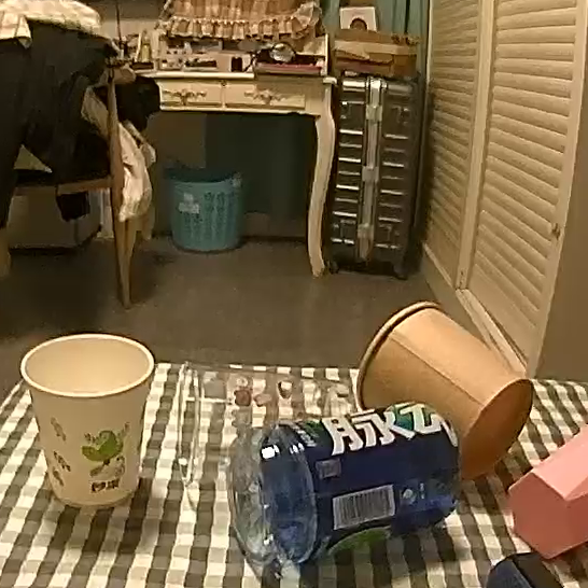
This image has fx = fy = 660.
At full length, the white paper cup at (95, 445) measures close to 9.9 cm.
Between the white paper cup at (95, 445) and the brown paper cup at (424, 357), the one that comes first in depth is the white paper cup.
The width of the white paper cup at (95, 445) is 5.7 cm.
The distance from the camera to the blue-labelled bottle at (317, 488) is 29.8 cm.
